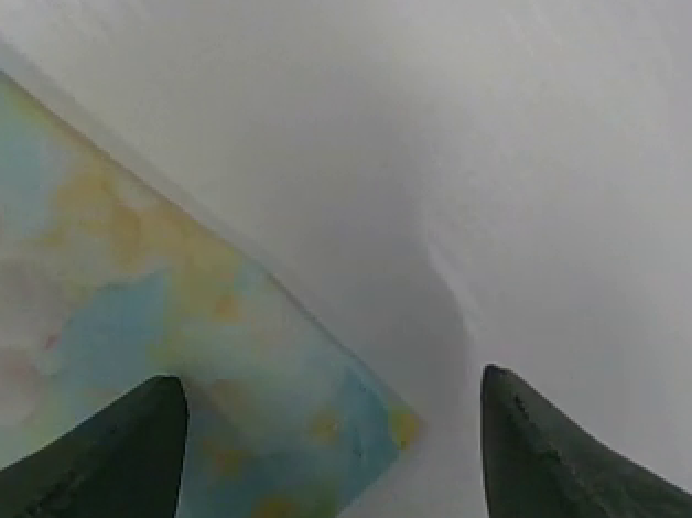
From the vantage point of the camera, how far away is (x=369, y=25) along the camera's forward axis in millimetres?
143

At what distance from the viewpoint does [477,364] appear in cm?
15.9

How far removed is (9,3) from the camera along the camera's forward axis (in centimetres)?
13.5

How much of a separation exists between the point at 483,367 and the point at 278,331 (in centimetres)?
3.8

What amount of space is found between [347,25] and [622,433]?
0.092 m

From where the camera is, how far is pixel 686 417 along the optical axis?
166 mm

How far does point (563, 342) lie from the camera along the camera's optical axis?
0.524 ft

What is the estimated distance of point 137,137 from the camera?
0.466 ft

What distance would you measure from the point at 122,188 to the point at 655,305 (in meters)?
0.098

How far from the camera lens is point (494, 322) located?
157mm

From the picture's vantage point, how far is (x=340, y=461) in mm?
158

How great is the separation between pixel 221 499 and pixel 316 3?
0.087m

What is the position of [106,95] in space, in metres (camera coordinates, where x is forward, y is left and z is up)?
(0.140, 0.038, 0.026)

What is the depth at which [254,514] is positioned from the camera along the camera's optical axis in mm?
158

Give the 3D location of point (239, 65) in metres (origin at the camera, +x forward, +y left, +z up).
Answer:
(0.142, 0.017, 0.031)

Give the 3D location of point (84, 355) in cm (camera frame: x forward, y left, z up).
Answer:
(14.6, 4.4, -1.6)

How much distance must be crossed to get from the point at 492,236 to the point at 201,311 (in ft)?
0.171
